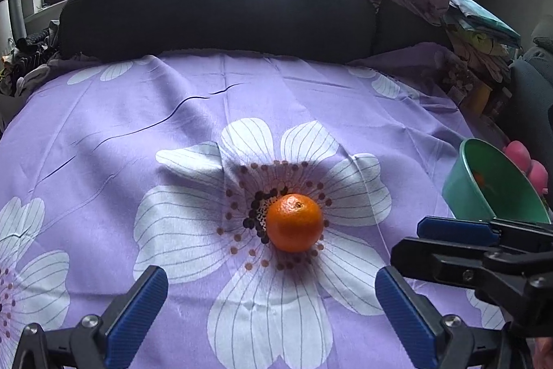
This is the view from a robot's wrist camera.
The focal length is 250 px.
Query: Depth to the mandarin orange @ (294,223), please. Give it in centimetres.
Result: 17.7 centimetres
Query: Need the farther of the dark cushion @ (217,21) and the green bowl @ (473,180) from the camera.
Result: The dark cushion
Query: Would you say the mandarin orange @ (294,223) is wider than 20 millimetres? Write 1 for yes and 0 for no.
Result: 1
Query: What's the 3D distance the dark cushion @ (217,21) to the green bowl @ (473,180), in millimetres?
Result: 503 millimetres
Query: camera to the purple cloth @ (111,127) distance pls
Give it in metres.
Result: 0.243 metres
